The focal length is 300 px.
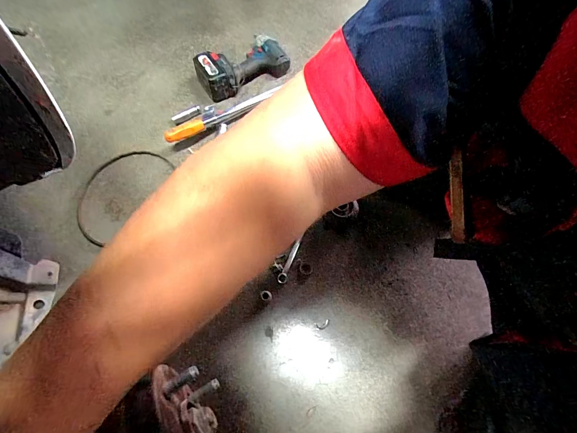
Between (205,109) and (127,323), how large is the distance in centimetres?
71.8

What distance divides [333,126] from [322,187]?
4.1cm

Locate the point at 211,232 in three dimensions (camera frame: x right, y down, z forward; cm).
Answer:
(-4.2, 0.9, 16.7)

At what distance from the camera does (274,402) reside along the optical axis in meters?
0.59

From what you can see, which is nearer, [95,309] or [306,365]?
[95,309]

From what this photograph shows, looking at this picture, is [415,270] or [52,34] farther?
[52,34]

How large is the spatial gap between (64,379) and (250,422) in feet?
1.75

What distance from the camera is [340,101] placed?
17.7 centimetres

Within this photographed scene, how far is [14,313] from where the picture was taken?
0.61 m

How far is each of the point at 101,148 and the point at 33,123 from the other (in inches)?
20.25

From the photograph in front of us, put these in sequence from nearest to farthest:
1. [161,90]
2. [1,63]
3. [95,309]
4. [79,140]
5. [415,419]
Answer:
1. [95,309]
2. [1,63]
3. [415,419]
4. [79,140]
5. [161,90]

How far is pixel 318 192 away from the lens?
0.21 m

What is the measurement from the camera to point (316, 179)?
19.8 cm

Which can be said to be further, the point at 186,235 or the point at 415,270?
the point at 415,270

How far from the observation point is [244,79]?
31.99 inches

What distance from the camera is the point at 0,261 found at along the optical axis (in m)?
0.60

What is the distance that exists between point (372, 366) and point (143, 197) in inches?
24.97

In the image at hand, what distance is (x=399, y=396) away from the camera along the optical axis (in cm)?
59.7

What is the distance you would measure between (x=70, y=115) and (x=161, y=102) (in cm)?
21.9

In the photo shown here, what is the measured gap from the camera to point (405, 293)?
2.203 ft

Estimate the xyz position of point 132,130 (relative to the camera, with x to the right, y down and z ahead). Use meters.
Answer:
(-0.408, -0.226, 0.796)

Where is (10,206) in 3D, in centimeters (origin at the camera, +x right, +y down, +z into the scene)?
(-60.2, -2.1, 66.0)

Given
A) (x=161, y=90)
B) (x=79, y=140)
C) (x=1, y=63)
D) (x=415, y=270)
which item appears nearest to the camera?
(x=1, y=63)
